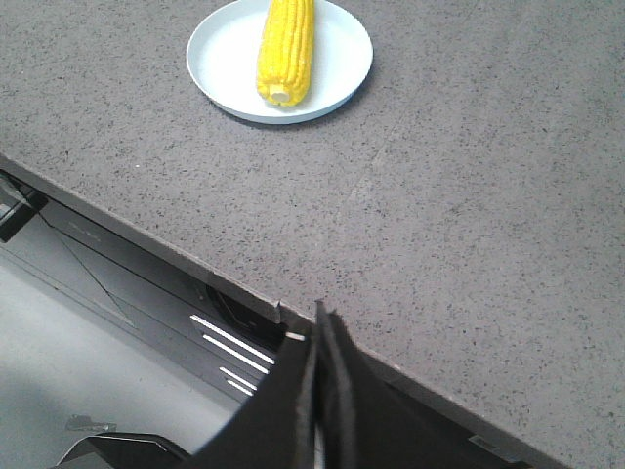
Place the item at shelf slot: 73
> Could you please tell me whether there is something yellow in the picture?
Yes, there is something yellow in the picture.
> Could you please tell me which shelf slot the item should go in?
Slot 73
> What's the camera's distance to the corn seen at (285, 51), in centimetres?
approx. 43.8 centimetres
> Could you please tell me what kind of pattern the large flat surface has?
Fine speckles
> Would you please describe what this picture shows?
A yellow corn cob rests on a round white plate on a speckled grey counter, with a dark gripper in the foreground and a grey floor below.
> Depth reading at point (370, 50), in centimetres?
approx. 47.9 centimetres
